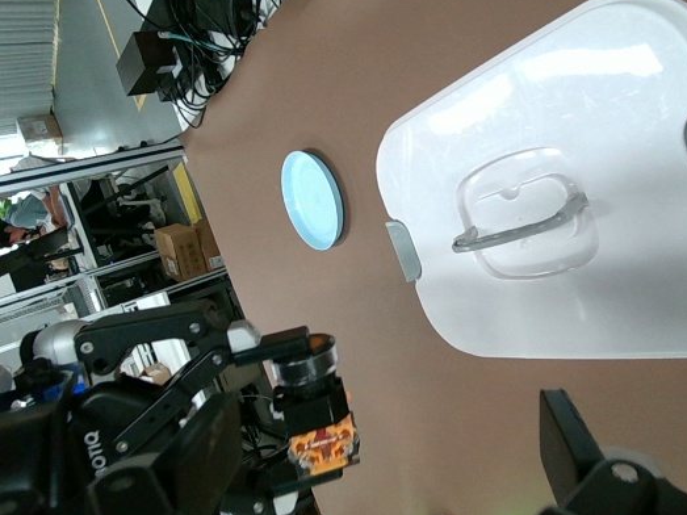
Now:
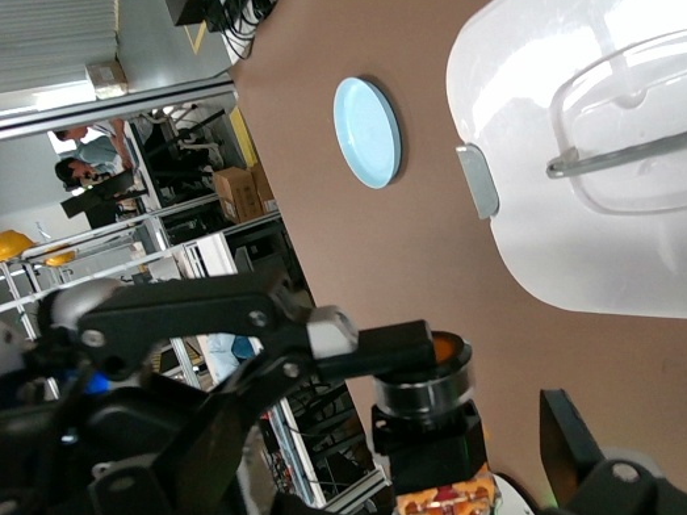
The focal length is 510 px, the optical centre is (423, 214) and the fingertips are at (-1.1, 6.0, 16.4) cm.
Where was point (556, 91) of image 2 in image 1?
[460, 182]
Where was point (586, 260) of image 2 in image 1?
[488, 315]
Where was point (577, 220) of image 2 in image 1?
[481, 282]
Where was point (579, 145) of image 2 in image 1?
[478, 225]
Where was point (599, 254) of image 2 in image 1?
[497, 309]
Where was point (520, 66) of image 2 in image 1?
[433, 162]
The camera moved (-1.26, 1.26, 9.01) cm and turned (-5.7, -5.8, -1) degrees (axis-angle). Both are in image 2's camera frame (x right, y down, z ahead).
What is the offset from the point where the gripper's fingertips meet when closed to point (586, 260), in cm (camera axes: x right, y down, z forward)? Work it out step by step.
Same point in image 1: (488, 315)
Lens distortion: small
With the camera's turn undone = (488, 315) rotated by (5.7, 5.8, 1) degrees = (539, 266)
Disparity in x = 539 - 586 = -47 px
Pixels from centre = 539 - 423 = 116 px
Depth = (focal length * move right - pixels from centre * move ahead) / disparity = (510 * (-1.26) - 116 * 9.01) / (-47) = (-642.6 - 1045.16) / (-47) = -1687.76 / (-47) = 35.9 cm
Right of the camera = (x - centre x) * depth / focal length = (586 - 423) * 35.9 / 510 = 11.5 cm
Down from the camera = (y - centre y) * depth / focal length = (260 - 214) * 35.9 / 510 = 3.2 cm
From the fingertips = (right, down, depth) - fingertips = (11.5, 3.2, 35.9) - (-1.1, 6.0, 16.4) = (12.6, -2.8, 19.5) cm
Between the fingers? no
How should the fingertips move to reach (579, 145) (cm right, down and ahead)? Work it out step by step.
Same point in image 1: (478, 225)
Lens distortion: small
With the camera's turn undone = (478, 225) rotated by (5.7, 5.8, 1) degrees = (531, 175)
Disparity in x = 531 - 579 = -48 px
Pixels from centre = 531 - 423 = 108 px
Depth = (focal length * move right - pixels from centre * move ahead) / disparity = (510 * (-1.26) - 108 * 9.01) / (-48) = (-642.6 - 973.08) / (-48) = -1615.68 / (-48) = 33.7 cm
Right of the camera = (x - centre x) * depth / focal length = (579 - 423) * 33.7 / 510 = 10.3 cm
Down from the camera = (y - centre y) * depth / focal length = (145 - 214) * 33.7 / 510 = -4.6 cm
From the fingertips = (right, down, depth) - fingertips = (10.3, -4.6, 33.7) - (-1.1, 6.0, 16.4) = (11.4, -10.6, 17.3) cm
Between the fingers? no
